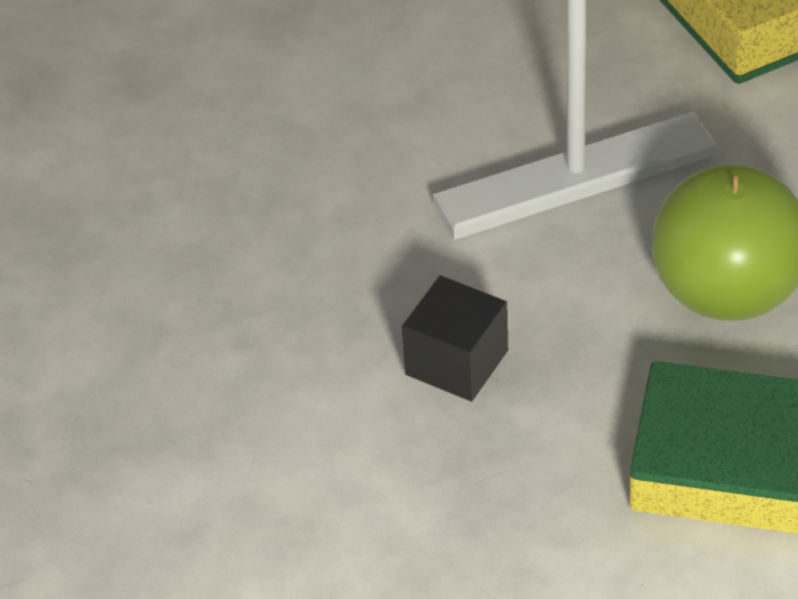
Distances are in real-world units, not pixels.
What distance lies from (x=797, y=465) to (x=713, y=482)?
0.04 meters

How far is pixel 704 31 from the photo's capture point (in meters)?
1.43

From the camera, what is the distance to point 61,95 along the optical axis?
1.45 meters

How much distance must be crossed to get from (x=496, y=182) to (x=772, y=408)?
0.23m

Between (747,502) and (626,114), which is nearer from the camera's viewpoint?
(747,502)

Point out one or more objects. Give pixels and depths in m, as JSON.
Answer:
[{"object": "cube", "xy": [455, 337], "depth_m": 1.251}]

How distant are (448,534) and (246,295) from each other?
19.6 cm

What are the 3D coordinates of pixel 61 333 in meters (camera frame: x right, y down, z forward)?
(-0.181, 0.019, 1.320)

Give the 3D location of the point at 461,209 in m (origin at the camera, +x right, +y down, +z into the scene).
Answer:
(0.034, -0.050, 1.351)

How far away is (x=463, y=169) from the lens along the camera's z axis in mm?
1388

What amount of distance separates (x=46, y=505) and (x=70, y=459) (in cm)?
3.1

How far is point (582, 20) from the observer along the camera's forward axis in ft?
4.21

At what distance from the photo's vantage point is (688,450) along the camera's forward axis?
3.954 feet

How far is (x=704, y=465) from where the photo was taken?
1.20 meters

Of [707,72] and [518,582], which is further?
[707,72]

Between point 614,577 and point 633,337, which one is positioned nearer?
point 614,577

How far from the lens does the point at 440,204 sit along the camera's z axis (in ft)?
4.45

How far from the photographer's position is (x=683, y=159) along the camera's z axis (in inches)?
54.11
